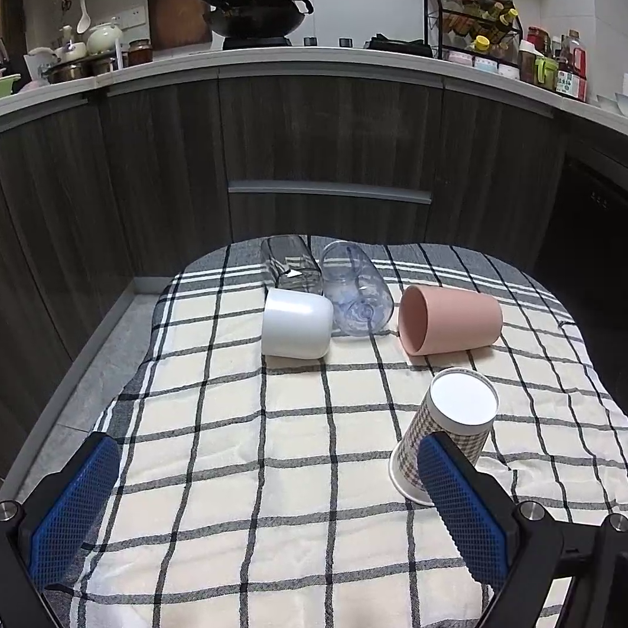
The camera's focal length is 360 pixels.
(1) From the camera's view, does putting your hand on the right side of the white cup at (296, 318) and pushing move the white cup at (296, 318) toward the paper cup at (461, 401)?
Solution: no
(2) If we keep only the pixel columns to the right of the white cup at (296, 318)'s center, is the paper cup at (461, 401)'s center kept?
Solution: yes
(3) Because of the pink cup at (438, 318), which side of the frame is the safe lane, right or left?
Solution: left
